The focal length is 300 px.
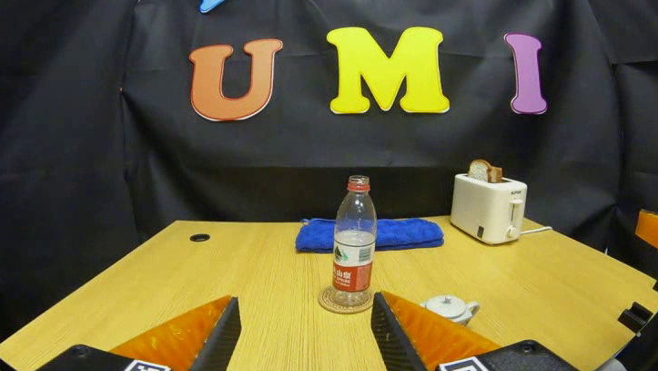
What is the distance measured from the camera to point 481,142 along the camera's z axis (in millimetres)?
764

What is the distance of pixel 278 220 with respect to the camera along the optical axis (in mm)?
826

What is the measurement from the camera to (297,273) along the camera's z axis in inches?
20.28

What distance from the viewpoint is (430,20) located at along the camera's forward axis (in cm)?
70.5

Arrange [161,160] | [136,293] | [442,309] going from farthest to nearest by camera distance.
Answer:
1. [161,160]
2. [136,293]
3. [442,309]

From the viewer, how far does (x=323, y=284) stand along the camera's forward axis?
1.549 ft

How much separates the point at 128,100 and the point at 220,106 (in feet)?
1.085

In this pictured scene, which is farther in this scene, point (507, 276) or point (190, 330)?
point (507, 276)

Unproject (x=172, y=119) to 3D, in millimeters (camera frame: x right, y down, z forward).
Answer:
(-463, -222, 756)

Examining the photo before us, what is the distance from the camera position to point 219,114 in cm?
75.8

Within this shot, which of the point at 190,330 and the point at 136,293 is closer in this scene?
the point at 190,330

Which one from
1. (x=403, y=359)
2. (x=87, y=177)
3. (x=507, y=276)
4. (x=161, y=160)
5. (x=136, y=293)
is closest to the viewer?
(x=403, y=359)

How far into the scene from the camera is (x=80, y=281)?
1.963 ft

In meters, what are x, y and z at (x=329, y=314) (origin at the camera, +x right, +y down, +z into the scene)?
(0.004, 0.211, 0.385)

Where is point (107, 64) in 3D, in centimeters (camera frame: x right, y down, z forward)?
(-68.6, -43.3, 64.0)

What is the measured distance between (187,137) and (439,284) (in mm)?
766

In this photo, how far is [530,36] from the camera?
0.633 m

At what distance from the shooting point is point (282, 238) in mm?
683

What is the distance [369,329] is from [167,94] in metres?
0.859

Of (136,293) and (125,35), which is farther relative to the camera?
(125,35)

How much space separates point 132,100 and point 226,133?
356 millimetres

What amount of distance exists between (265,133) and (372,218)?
49.9cm

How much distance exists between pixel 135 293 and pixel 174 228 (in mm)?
356
